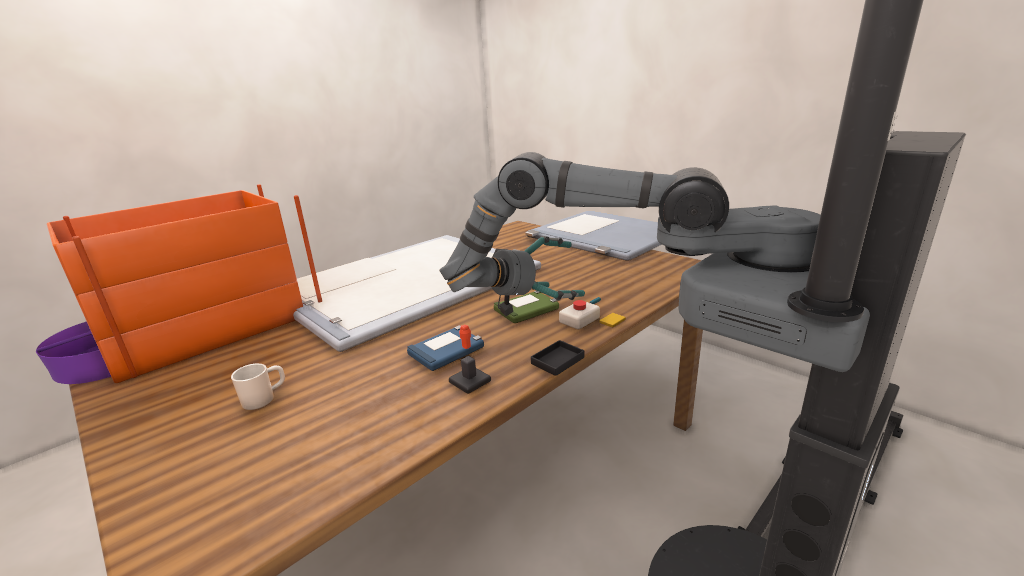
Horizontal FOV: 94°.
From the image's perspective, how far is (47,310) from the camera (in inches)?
80.86

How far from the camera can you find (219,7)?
221.0 centimetres

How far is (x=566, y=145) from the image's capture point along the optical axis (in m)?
3.024

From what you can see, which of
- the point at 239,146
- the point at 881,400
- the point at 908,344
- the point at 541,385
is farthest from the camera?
the point at 239,146

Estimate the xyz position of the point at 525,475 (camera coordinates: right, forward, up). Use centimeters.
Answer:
(5.3, 188.7, -74.0)

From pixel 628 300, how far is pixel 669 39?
1542mm

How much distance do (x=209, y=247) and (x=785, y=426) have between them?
2277 mm

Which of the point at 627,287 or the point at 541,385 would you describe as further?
the point at 627,287

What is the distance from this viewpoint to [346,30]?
103.44 inches

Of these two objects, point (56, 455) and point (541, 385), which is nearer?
point (541, 385)

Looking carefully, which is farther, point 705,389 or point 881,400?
point 705,389

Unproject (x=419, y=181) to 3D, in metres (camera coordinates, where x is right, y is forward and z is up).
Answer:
(-0.618, 3.192, 0.711)

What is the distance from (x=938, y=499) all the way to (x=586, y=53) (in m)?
2.564

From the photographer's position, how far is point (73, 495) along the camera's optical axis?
1.911m

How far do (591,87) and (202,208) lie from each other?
2.098 meters

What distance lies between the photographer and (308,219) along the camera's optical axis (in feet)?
8.983

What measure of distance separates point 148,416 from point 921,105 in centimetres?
267.2

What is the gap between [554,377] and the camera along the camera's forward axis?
1209 millimetres

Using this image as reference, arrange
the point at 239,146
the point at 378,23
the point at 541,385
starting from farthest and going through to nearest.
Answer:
the point at 378,23 > the point at 239,146 > the point at 541,385

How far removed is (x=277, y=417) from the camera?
43.60 inches

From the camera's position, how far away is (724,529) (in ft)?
4.377

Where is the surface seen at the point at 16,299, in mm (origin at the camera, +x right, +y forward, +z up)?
(-2051, 1978, -48)

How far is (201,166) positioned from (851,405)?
2681mm
